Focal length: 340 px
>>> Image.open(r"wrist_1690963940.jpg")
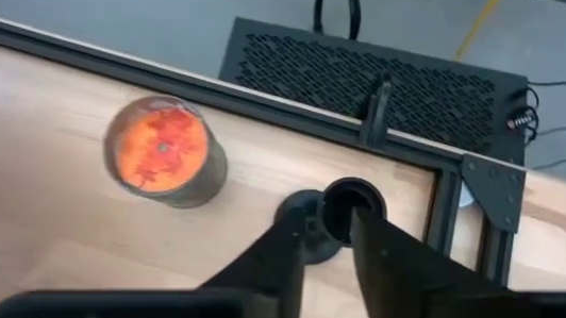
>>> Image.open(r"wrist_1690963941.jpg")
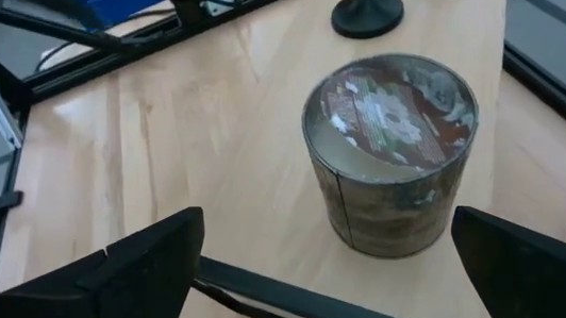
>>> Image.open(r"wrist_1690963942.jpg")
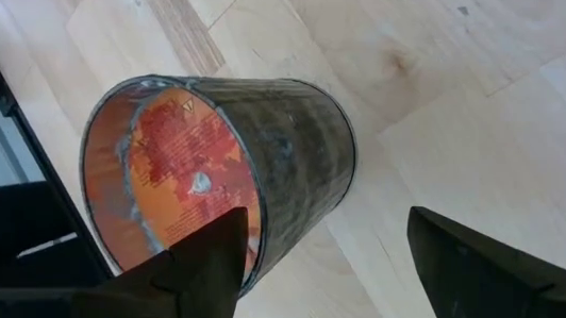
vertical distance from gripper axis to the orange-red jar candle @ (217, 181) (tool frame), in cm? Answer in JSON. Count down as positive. {"down_cm": -0.8}
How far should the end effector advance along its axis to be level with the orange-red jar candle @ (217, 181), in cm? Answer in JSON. {"answer_cm": 1.2}
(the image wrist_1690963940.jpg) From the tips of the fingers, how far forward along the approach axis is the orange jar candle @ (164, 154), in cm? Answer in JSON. {"answer_cm": 14.7}
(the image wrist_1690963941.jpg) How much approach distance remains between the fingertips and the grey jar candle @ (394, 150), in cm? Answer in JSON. {"answer_cm": 3.7}
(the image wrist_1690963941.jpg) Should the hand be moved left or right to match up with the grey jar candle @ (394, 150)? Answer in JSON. {"answer": "right"}
